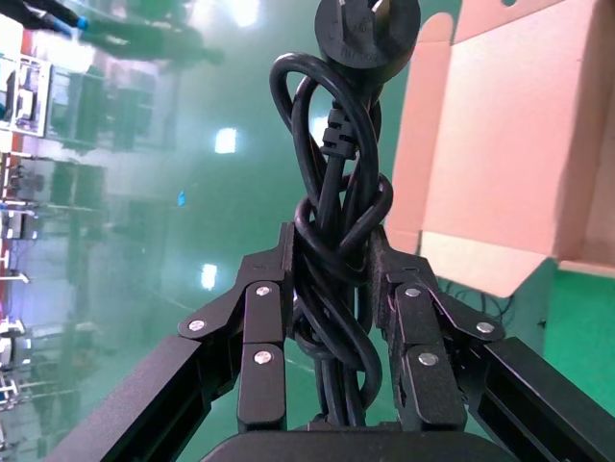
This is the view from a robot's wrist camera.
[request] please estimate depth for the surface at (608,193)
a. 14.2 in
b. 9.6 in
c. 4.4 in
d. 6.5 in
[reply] a
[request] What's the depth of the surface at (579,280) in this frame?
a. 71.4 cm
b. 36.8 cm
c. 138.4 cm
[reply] b
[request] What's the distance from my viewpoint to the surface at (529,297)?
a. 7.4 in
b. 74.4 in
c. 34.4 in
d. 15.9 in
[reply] d
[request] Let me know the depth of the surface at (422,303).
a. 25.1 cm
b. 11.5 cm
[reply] b
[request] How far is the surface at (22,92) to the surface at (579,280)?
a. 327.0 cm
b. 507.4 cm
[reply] b
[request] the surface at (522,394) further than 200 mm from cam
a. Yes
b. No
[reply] b
